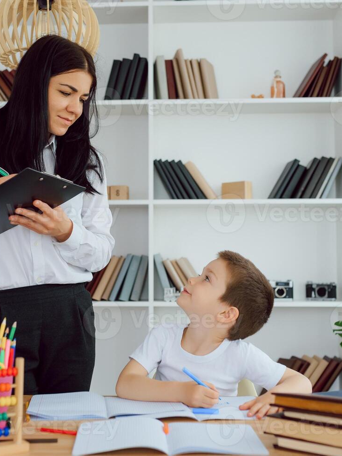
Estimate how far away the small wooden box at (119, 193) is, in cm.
300.8
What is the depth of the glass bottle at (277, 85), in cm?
304.9
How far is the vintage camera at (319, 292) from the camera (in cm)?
301.4
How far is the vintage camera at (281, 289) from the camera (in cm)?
304.1
